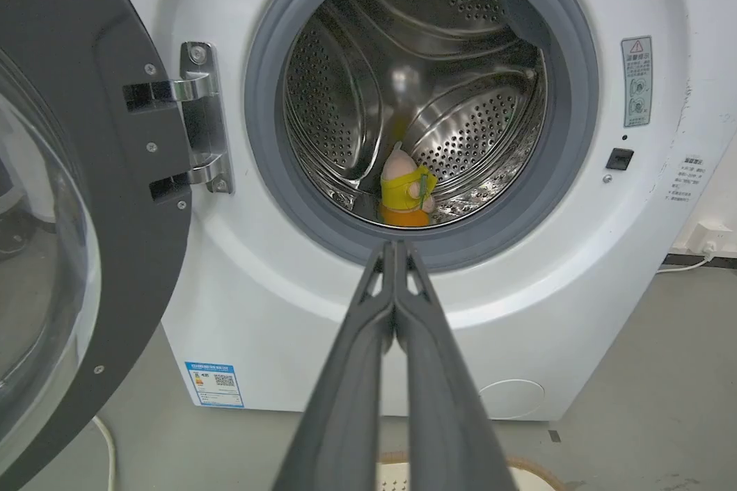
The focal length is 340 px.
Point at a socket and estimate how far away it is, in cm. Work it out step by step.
Pixel: (710, 234)
Edge pixels: (700, 254), (717, 222)
Span in pixels = √((717 − 700)² + (254 − 222)²) = 36 px
Actual span ≈ 10.8 cm
Distance from the camera = focal length × actual span ÷ span in pixels = 340 × 10.8 ÷ 36 = 102.0 cm
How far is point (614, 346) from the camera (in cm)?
76.4
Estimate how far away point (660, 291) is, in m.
0.946
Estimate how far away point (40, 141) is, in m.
0.205
